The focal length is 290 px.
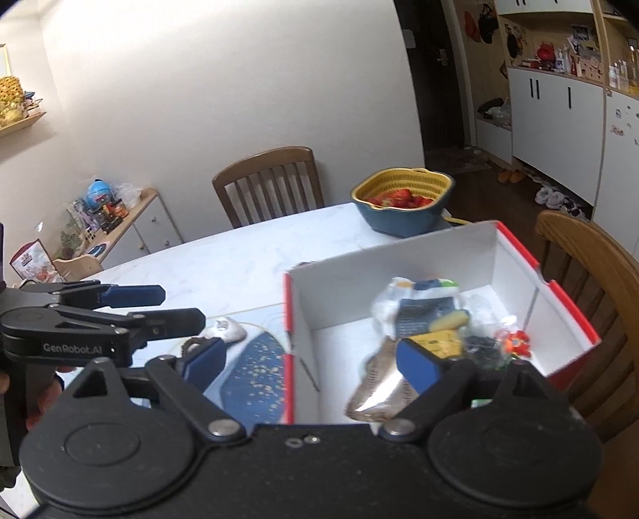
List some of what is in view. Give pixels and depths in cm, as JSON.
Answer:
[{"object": "blue patterned mat", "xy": [256, 371], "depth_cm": 38.4}, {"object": "white-and-blue bag", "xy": [419, 304], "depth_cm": 32.9}, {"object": "silver pouch", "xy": [380, 387], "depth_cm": 27.0}]

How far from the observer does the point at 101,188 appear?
1145mm

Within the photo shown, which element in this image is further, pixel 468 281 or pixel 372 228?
pixel 372 228

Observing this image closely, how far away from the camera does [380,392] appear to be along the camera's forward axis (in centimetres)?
26.6

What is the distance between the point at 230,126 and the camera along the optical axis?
1168 mm

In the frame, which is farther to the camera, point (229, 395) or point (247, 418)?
point (229, 395)

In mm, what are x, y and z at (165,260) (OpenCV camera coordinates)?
(-387, -31, 720)

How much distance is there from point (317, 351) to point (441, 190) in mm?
398

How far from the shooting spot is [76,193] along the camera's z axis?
1.071m

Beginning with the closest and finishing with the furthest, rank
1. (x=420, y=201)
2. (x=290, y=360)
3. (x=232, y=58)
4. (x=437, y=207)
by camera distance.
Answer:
1. (x=290, y=360)
2. (x=437, y=207)
3. (x=420, y=201)
4. (x=232, y=58)

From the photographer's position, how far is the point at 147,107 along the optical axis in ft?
3.456

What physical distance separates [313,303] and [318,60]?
1128 millimetres

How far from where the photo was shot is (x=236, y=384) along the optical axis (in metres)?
0.375

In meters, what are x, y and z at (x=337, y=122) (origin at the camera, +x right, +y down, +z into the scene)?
(0.111, -0.661, 1.196)

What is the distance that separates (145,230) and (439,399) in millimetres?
1342

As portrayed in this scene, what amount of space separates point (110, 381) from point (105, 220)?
4.487ft

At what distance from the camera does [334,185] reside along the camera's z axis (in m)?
1.372

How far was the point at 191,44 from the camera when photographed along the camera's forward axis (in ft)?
2.987
